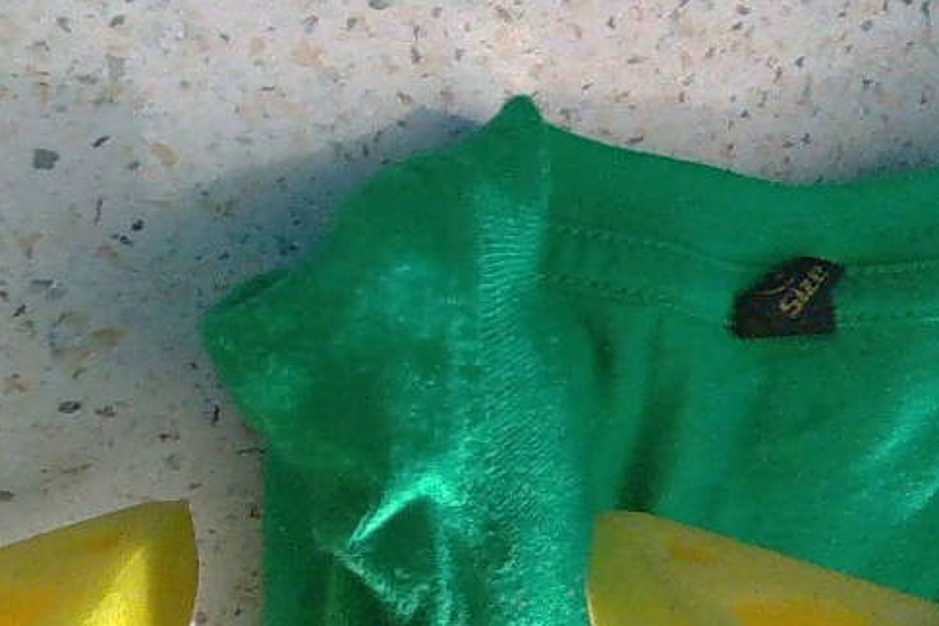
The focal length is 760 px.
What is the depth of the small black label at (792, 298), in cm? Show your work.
Physical size ≈ 1.7 cm
Opposite edges: (737, 298), (833, 298)
Size in pixels = 833 - 737 = 96 px
Depth = focal length × physical size / size in pixels = 760 × 1.7 / 96 = 13.5 cm
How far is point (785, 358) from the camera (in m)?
0.133
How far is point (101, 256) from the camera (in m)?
0.101
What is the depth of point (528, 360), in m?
0.108
